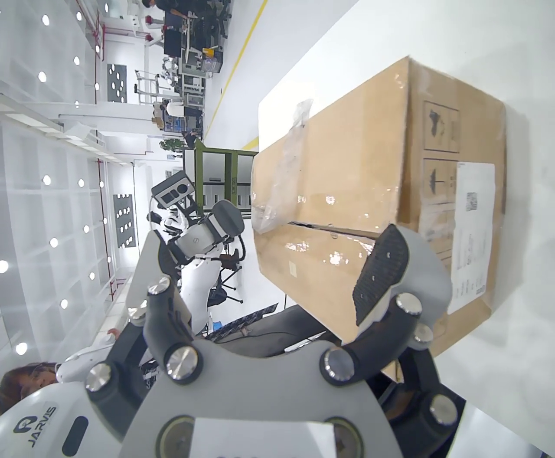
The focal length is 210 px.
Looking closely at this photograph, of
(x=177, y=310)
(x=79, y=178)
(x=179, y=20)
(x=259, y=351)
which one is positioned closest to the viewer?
(x=177, y=310)

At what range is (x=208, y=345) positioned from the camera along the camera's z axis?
6.5cm

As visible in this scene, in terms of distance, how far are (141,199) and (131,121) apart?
7.101 ft

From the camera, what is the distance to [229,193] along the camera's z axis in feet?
6.533

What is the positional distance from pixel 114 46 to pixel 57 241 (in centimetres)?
518.8

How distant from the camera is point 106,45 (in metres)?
4.982

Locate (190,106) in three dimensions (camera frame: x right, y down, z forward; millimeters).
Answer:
(-1961, -2863, 5000)

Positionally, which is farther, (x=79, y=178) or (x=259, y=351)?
(x=79, y=178)

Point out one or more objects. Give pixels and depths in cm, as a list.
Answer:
- box (347, 181): 18.7 cm

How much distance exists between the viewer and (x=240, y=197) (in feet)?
7.341

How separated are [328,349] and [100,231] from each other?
754.8 cm

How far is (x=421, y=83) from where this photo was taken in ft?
0.434

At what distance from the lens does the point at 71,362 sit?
462 mm

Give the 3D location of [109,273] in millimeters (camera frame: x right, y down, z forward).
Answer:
(-4692, 1488, 5910)

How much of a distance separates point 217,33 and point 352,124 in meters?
4.760

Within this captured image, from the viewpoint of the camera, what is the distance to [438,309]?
0.068 m

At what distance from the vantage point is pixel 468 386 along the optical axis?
232mm

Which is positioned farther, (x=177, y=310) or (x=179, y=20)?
(x=179, y=20)
